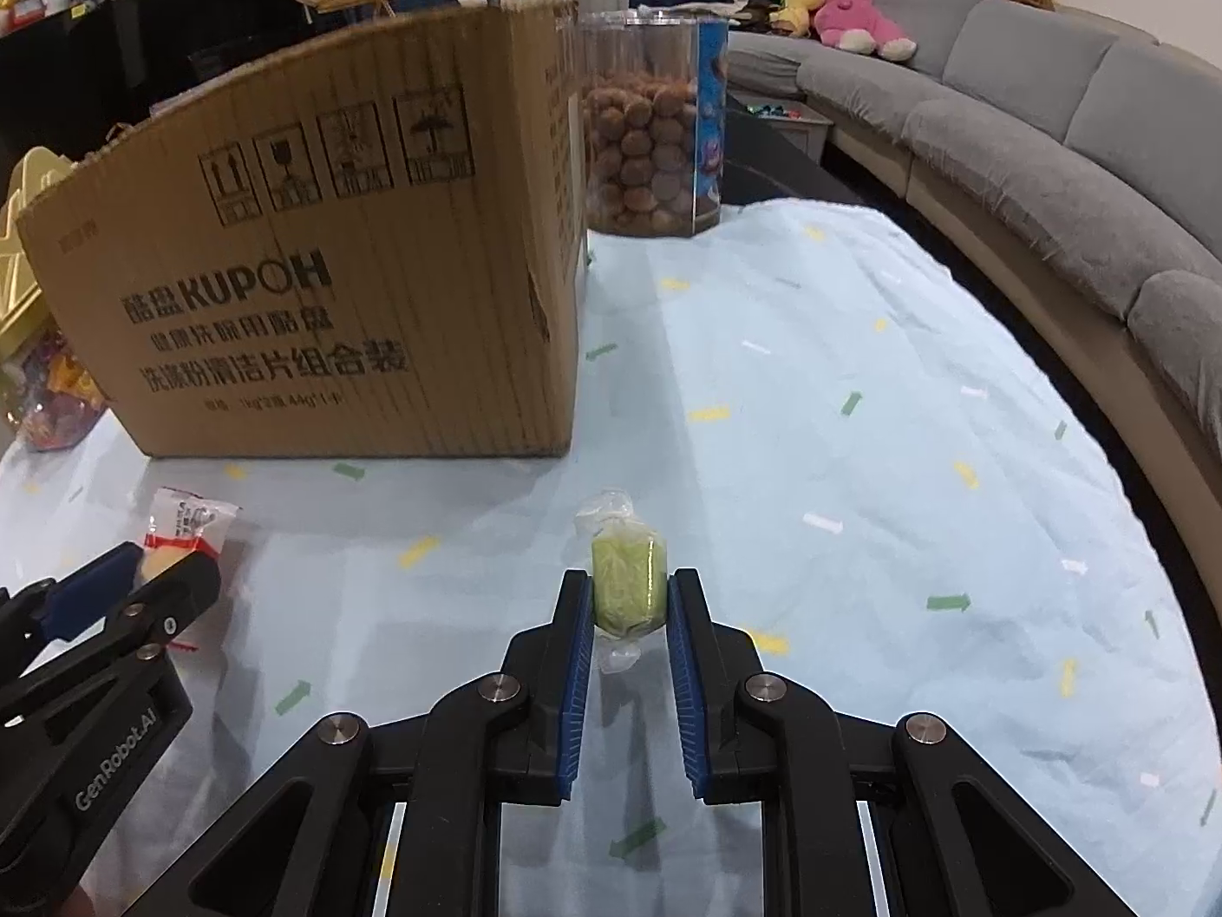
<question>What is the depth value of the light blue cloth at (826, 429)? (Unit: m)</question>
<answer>0.203</answer>
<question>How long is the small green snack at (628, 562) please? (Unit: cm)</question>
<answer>2.7</answer>
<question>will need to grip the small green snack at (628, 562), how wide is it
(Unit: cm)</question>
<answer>1.6</answer>
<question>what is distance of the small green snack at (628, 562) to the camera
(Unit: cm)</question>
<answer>11.4</answer>
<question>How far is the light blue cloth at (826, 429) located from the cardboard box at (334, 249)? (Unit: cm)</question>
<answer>18.4</answer>
